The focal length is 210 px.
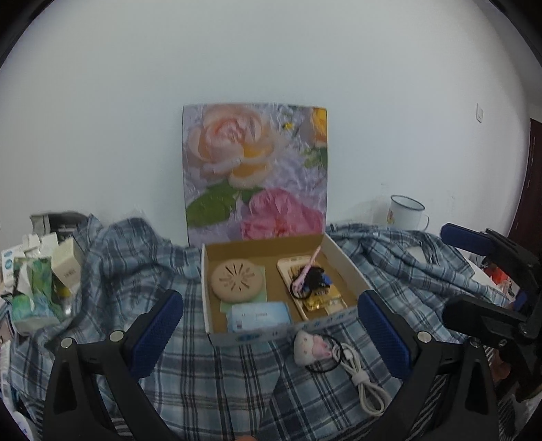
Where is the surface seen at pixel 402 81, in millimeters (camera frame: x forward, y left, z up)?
(420, -373, 403)

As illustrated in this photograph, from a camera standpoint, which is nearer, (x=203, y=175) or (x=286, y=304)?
(x=286, y=304)

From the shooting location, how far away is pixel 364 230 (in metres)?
0.45

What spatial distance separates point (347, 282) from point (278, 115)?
1.113ft

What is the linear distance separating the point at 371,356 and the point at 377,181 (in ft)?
1.55

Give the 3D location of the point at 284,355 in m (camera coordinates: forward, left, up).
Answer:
(0.220, -0.016, -0.163)

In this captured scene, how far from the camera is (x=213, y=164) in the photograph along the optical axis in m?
0.38

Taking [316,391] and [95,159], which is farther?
[95,159]

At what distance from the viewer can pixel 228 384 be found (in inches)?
6.87

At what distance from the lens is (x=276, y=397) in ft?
0.56

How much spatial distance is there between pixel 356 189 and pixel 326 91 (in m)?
0.27

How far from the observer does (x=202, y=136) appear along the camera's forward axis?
1.201 feet

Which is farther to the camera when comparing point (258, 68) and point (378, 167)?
point (378, 167)

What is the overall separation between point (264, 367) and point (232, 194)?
30.4 cm

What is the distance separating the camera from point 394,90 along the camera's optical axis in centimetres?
43.0

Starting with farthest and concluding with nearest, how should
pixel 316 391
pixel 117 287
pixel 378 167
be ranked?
1. pixel 378 167
2. pixel 117 287
3. pixel 316 391

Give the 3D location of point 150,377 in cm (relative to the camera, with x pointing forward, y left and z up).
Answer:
(16.9, 14.5, -18.5)

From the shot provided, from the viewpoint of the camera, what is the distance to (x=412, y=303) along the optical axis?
28.8 cm

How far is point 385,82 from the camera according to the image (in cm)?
41.5

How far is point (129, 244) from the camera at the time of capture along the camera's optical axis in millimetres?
324

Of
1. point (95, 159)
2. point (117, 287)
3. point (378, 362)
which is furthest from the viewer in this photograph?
point (95, 159)

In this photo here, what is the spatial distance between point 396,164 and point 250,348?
1.961 feet

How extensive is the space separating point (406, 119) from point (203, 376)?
73.5cm
